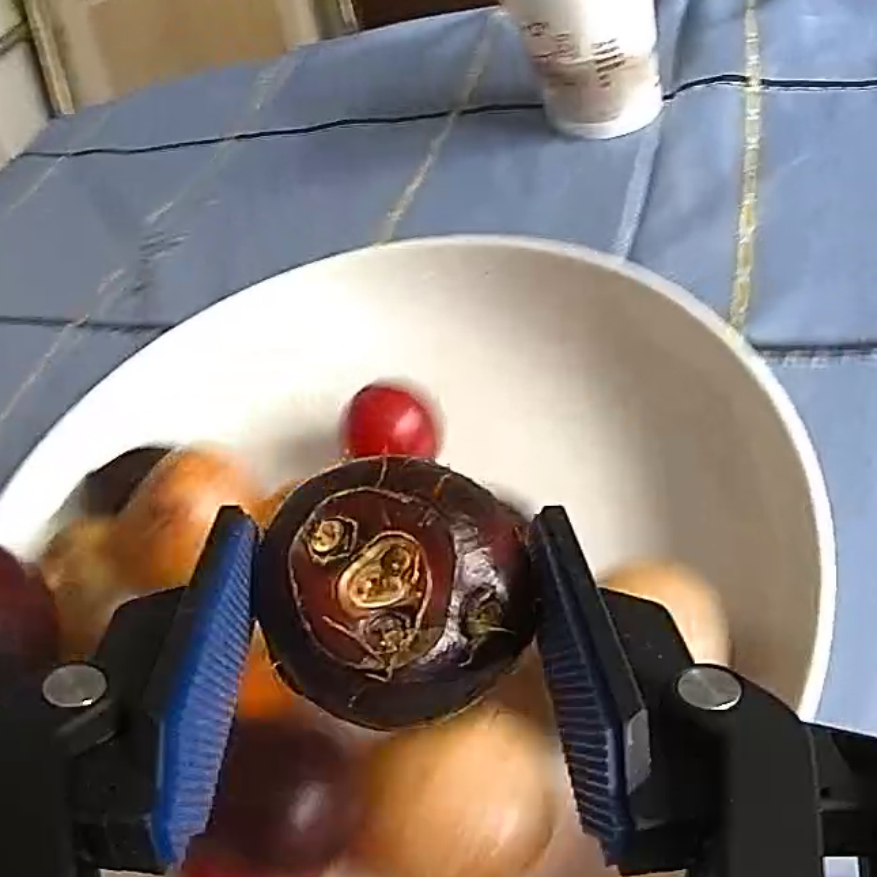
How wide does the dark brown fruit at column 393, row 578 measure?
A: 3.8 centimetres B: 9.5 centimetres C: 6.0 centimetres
A
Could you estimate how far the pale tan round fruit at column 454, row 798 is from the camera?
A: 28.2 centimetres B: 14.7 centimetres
B
